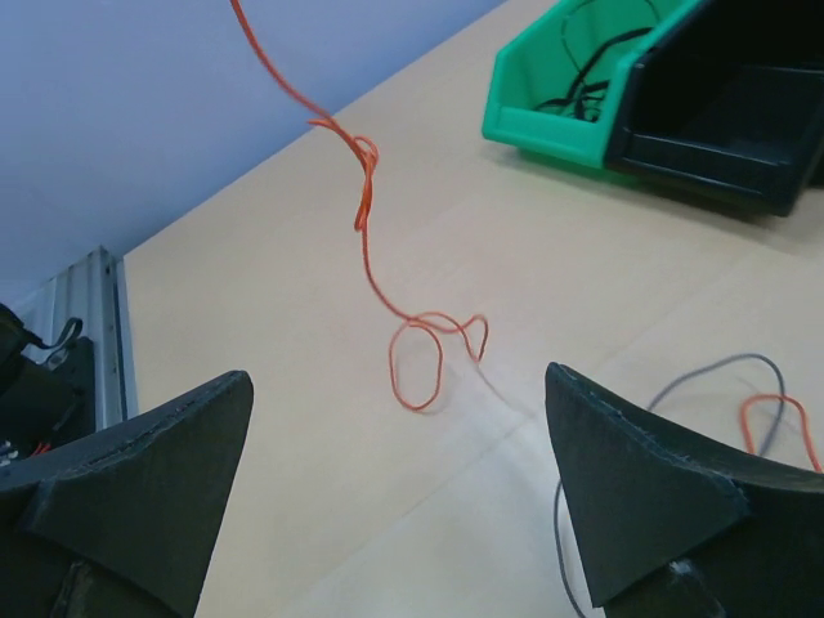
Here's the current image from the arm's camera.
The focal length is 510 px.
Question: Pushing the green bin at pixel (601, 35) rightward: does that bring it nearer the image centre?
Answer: no

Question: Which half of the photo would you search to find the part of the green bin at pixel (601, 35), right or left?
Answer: right

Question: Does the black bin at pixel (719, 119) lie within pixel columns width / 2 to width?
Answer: yes

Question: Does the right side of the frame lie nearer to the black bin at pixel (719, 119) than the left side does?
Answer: yes

